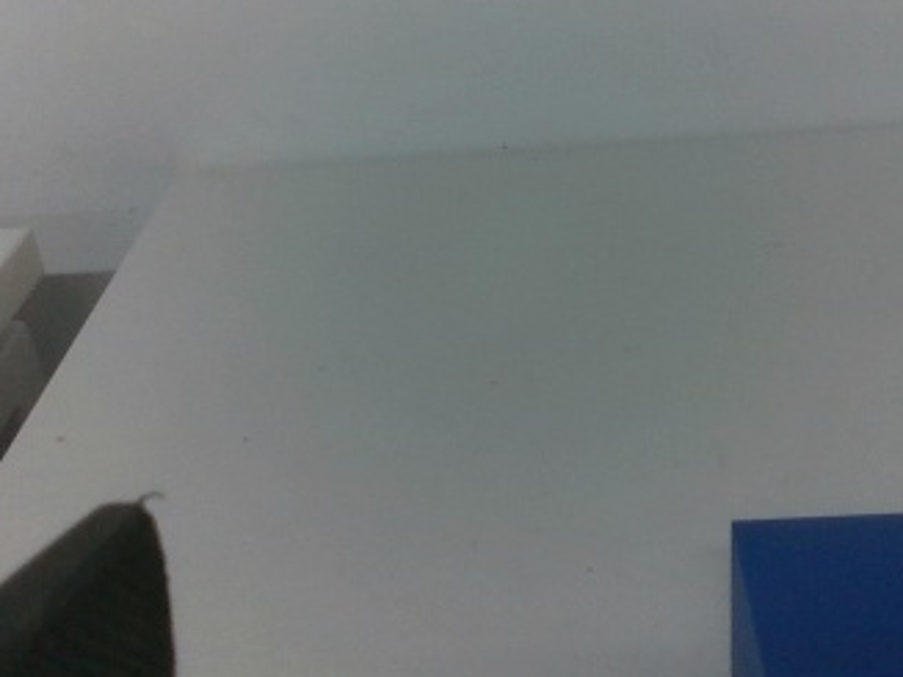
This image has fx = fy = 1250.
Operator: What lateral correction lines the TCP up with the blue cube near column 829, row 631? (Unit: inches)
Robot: 2.6 in right
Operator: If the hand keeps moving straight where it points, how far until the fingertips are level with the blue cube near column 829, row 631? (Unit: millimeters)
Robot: approximately 127 mm
